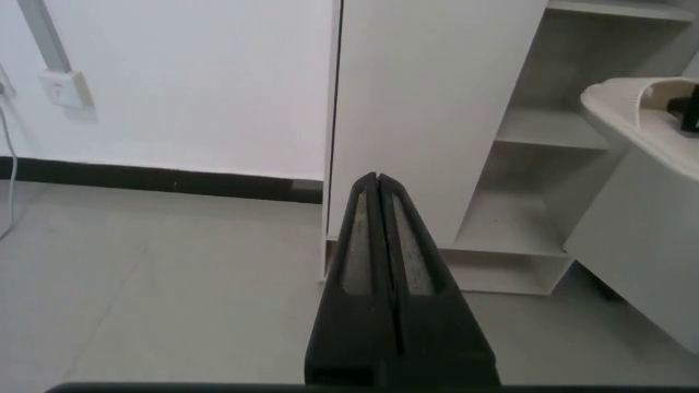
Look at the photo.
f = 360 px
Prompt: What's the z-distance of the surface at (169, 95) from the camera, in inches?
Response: About 33.5 in.

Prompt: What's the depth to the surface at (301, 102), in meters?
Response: 0.862 m from the camera.

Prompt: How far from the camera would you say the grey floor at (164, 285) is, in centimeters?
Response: The grey floor at (164, 285) sits about 79.3 cm away.

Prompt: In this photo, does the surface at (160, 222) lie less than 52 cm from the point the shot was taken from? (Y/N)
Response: N

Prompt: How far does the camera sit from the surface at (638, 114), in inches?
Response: Roughly 14.9 in from the viewpoint.

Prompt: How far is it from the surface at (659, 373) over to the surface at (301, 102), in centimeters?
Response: Straight line: 101.0 cm.

